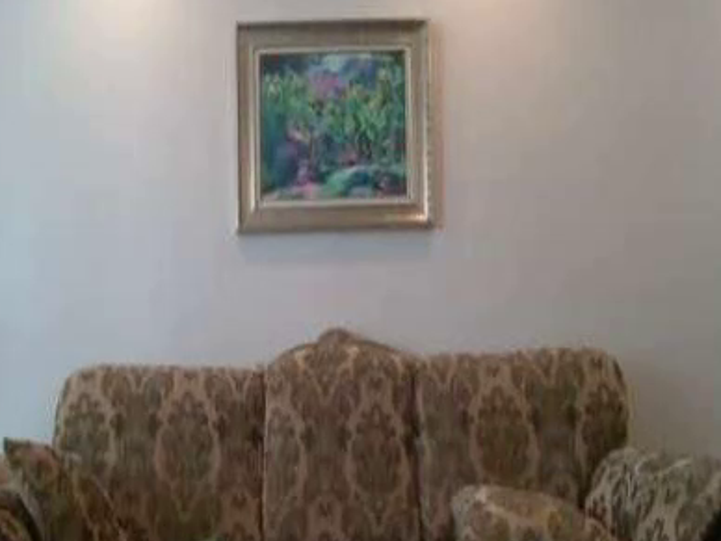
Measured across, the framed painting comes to eighty centimetres.
